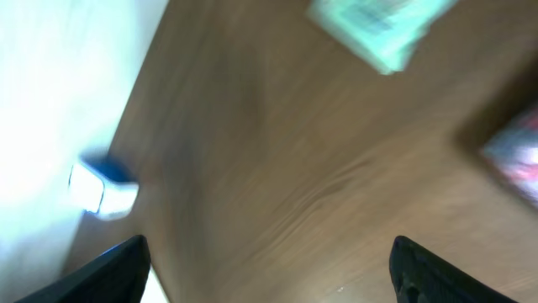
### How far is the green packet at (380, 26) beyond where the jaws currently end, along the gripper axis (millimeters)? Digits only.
254

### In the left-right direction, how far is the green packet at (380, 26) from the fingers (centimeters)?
12.2 to the right

